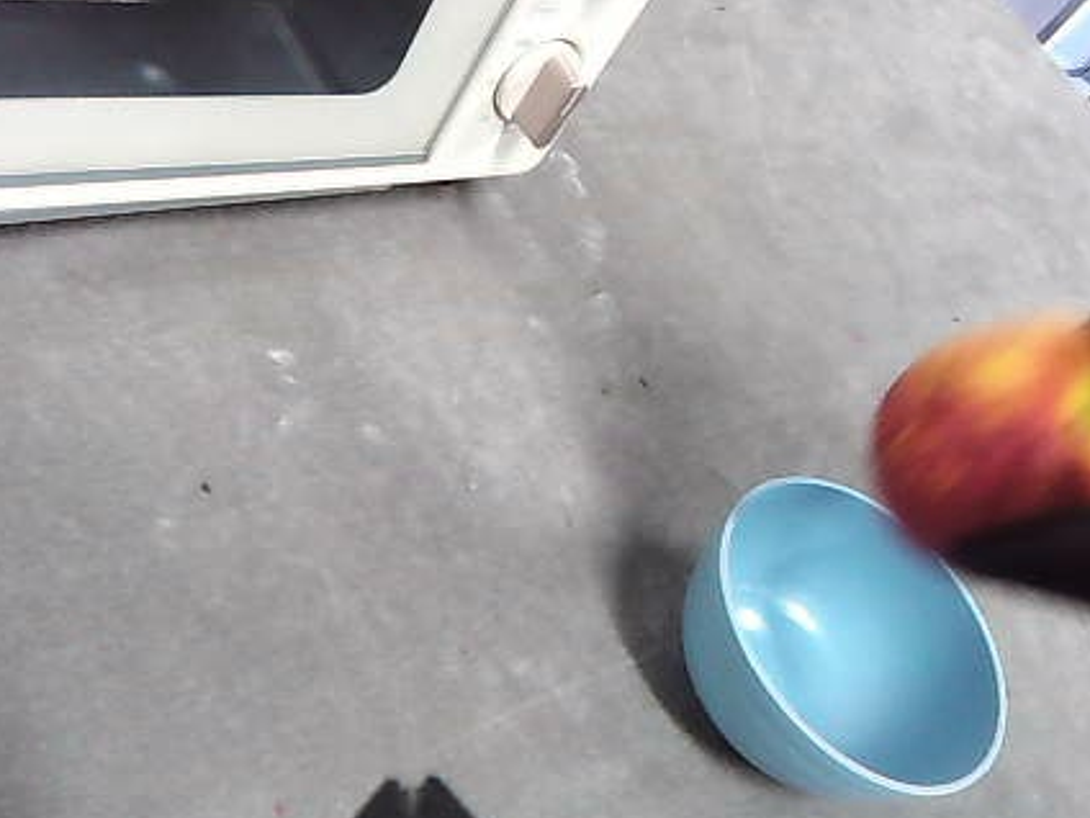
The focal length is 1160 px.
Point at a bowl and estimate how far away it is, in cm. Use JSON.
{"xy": [839, 649], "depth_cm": 46.7}
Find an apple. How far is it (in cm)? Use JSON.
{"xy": [1021, 423], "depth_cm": 25.6}
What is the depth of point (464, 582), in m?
0.420
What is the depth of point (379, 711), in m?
0.377
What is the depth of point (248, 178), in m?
0.430
